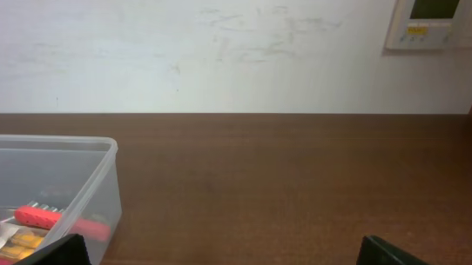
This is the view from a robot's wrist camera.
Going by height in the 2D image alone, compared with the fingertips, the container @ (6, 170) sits higher.
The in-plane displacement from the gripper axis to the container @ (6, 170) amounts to 10 in to the left and 4 in down.
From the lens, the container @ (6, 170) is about 13 in away.
